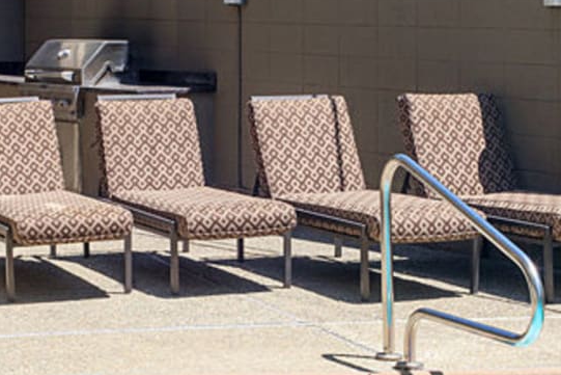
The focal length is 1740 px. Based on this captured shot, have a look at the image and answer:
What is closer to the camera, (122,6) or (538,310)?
(538,310)

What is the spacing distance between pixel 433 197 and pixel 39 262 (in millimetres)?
2582

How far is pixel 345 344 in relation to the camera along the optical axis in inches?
337

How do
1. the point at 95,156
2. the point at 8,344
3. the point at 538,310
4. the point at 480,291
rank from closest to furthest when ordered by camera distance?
the point at 538,310, the point at 8,344, the point at 480,291, the point at 95,156

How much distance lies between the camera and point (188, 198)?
10545mm

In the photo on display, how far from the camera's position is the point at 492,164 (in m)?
11.2

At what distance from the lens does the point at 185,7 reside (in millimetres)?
14621

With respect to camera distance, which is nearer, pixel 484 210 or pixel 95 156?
pixel 484 210

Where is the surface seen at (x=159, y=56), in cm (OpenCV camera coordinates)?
(-104, -112, 1494)

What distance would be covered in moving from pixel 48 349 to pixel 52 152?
2900 mm

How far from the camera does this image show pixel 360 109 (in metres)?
12.8

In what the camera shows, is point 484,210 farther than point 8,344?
Yes

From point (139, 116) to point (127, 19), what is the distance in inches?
173

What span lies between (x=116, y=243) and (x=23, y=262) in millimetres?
1033

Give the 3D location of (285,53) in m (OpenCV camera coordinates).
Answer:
(0.04, -1.04, 13.56)

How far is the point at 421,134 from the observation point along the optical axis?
11.1 meters

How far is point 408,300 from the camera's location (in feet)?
32.6

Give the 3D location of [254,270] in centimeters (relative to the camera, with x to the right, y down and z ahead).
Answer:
(-16, 53, 1098)

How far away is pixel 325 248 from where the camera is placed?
12.0 meters

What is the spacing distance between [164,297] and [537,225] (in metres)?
2.17

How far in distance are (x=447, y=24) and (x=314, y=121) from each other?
4.46 feet

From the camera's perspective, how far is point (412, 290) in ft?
33.8

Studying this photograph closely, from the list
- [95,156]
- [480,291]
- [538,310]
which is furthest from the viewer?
[95,156]
